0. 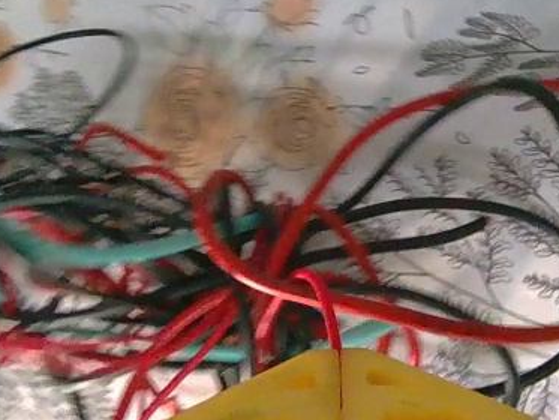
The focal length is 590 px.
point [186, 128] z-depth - 20 centimeters
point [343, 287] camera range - 17 centimeters
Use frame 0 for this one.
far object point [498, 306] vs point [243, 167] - point [243, 167]
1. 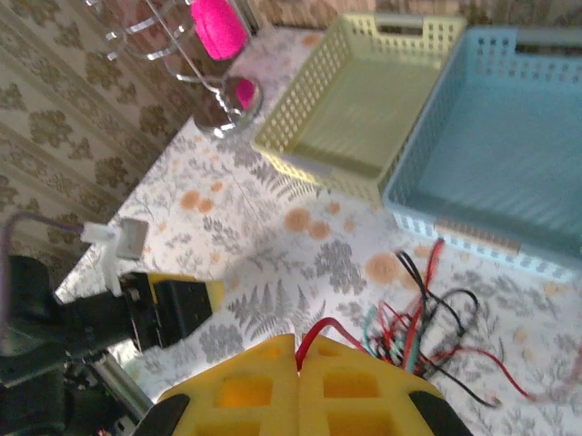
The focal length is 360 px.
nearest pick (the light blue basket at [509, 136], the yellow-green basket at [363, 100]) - the light blue basket
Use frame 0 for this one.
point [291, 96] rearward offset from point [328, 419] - 11 centimeters
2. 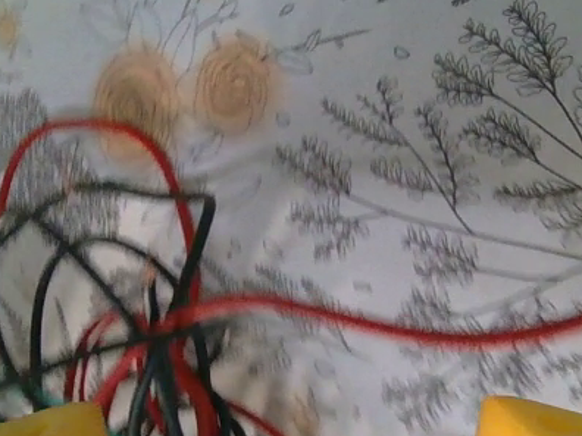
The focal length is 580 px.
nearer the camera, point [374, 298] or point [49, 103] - point [374, 298]
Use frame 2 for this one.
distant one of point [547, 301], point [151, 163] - point [151, 163]
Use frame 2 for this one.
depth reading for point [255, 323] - 17 centimeters
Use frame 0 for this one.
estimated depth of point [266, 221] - 17 centimeters
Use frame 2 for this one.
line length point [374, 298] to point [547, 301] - 4 centimeters
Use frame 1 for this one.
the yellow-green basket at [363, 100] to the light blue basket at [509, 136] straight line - 22 centimeters
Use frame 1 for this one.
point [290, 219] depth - 54 centimeters
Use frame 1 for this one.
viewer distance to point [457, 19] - 49 centimeters
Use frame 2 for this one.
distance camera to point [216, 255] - 18 centimeters
